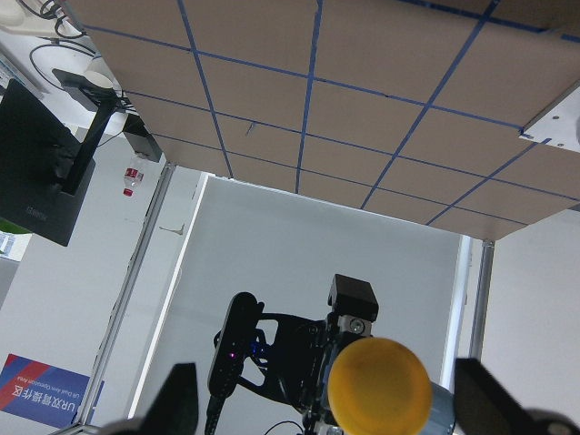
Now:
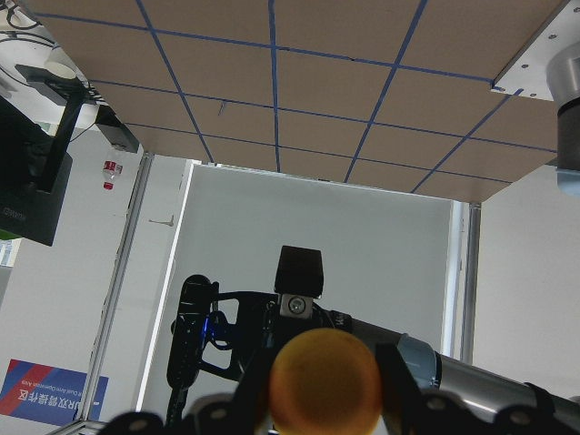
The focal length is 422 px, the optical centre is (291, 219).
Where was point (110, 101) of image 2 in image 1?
[141, 111]
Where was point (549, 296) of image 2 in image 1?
[553, 339]
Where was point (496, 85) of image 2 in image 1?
[525, 133]
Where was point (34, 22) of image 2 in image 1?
[79, 32]
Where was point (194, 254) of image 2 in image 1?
[200, 264]
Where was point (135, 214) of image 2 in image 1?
[152, 221]
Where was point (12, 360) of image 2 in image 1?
[10, 355]
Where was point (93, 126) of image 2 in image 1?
[120, 134]
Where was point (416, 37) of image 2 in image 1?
[452, 81]
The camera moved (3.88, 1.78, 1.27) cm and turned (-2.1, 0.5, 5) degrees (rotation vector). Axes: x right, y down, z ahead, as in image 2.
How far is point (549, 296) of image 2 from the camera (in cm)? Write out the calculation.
In image 1: (553, 339)
Lens distortion: small
Without the rotation = (553, 339) rotated by (2.1, -0.5, -5) degrees = (554, 299)
Parallax in x = 554 - 549 = 5 px, too small to triangulate
Estimated depth ≈ 243.1 cm
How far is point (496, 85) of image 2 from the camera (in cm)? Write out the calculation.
In image 1: (525, 133)
Lens distortion: small
Without the rotation = (525, 133) rotated by (2.1, -0.5, -5) degrees = (513, 97)
Parallax in x = 513 - 496 = 17 px
Pixels from centre = 513 - 291 = 222 px
Depth = (focal length · move right - pixels from centre · move ahead) / parallax = (422 · 3.88 - 222 · 1.27) / 17 = (1637.36 - 281.94) / 17 = 1355.42 / 17 = 79.7 cm
